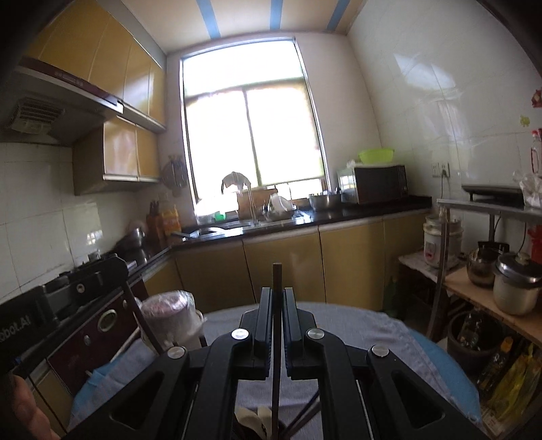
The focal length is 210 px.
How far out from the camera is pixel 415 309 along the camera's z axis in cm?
113.2

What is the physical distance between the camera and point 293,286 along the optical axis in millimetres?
1204

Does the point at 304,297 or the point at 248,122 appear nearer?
the point at 304,297

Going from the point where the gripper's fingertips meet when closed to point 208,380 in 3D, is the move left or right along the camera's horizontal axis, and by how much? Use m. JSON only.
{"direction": "left", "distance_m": 0.023}

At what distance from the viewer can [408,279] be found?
1.180 m

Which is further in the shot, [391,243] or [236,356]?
[391,243]

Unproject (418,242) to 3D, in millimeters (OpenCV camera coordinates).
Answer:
(978, 26, 1171)

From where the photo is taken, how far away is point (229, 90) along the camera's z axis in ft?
4.948

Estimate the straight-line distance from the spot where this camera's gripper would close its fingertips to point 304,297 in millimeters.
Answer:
1154

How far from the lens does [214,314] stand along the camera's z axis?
664 mm

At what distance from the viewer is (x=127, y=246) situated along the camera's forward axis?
1207mm

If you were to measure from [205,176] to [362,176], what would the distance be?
49.44 inches

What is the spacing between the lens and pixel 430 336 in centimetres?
63.7

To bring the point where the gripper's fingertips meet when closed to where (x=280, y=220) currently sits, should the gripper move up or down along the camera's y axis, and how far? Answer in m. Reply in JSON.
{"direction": "up", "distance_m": 0.150}

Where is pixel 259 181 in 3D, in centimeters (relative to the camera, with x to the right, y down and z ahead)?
(-12.2, -47.7, 170.4)

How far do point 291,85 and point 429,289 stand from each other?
79.69 inches

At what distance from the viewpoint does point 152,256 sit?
93.3cm

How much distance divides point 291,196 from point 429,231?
1.144m

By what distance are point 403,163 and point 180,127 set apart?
1.890 metres

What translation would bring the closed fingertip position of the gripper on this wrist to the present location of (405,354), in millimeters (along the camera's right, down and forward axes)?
(285, 216, 205)

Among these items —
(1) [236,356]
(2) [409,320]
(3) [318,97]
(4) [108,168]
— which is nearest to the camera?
(1) [236,356]

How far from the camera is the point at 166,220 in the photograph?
1.556 metres

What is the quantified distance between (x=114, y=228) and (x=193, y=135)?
103.2 cm

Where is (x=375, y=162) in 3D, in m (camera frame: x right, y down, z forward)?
(0.736, -0.557, 1.320)

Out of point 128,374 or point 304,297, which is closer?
point 128,374

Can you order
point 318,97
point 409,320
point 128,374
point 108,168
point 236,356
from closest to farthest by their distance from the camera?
point 236,356 < point 128,374 < point 108,168 < point 409,320 < point 318,97

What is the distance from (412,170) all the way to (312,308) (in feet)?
4.380
